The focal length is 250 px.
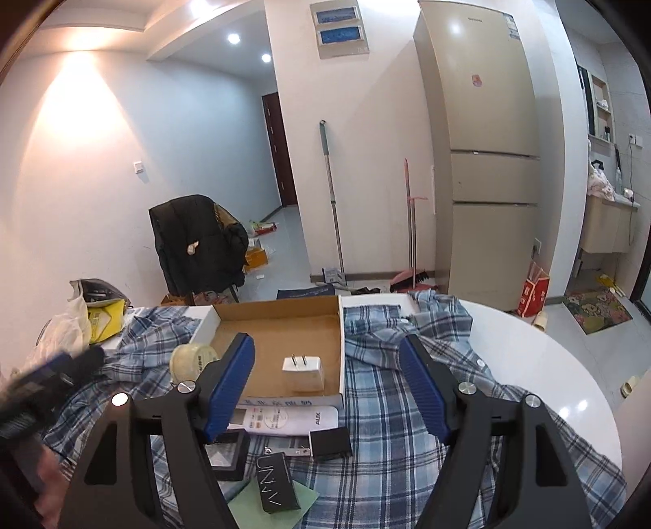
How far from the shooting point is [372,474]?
188mm

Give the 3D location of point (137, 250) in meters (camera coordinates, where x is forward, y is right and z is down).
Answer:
(1.593, -1.502, -0.172)

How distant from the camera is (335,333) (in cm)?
38.6

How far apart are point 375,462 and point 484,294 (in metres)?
1.350

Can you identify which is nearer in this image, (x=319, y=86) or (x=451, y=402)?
(x=451, y=402)

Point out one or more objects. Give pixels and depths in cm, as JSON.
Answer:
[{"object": "small black box", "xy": [330, 442], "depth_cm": 20.6}, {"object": "open cardboard box", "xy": [281, 326], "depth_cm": 41.5}, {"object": "white remote", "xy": [285, 417], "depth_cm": 25.2}, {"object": "black jacket", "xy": [199, 244], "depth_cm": 140.2}, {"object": "tape roll", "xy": [193, 358], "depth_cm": 28.0}, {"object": "fridge", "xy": [488, 163], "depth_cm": 89.3}]

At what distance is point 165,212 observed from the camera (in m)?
1.312

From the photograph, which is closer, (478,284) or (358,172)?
(478,284)

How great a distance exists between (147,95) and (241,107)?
185.9cm

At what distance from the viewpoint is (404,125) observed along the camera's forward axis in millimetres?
1303

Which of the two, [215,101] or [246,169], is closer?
[215,101]

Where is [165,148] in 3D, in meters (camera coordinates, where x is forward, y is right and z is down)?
(1.797, -1.495, -1.159)

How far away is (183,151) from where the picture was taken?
204.2 centimetres

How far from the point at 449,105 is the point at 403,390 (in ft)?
3.704

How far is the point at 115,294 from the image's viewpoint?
0.526 m

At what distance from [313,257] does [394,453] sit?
171.9 centimetres

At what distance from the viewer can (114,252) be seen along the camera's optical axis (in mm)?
1366

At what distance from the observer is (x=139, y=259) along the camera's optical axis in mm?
1619
